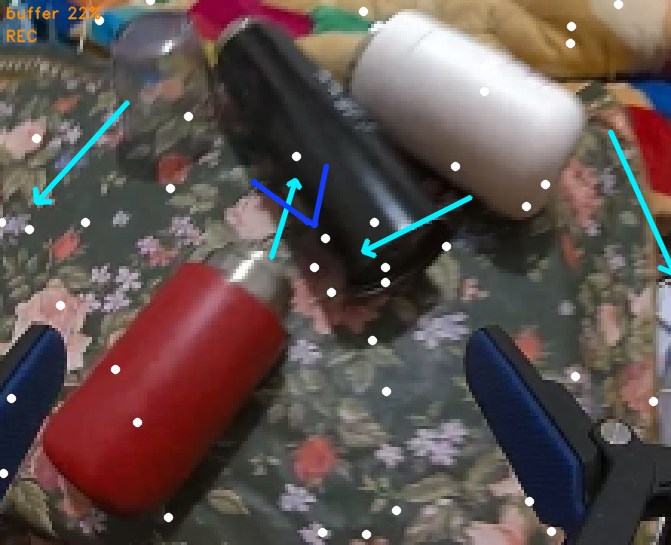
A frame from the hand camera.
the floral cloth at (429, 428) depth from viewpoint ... 8.8 inches.
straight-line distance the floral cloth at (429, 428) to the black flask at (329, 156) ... 5.7 inches.
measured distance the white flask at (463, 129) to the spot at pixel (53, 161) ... 11.0 inches.
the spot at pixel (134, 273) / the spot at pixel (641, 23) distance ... 26.3 inches.
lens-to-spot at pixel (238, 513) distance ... 7.8 inches.
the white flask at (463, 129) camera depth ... 9.7 inches.
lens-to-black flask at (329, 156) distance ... 9.1 inches.
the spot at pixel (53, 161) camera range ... 11.6 inches.
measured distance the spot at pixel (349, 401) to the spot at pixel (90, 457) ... 4.9 inches.
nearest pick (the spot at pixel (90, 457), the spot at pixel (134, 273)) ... The spot at pixel (90, 457).
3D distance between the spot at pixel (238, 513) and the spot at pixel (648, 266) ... 14.1 inches.
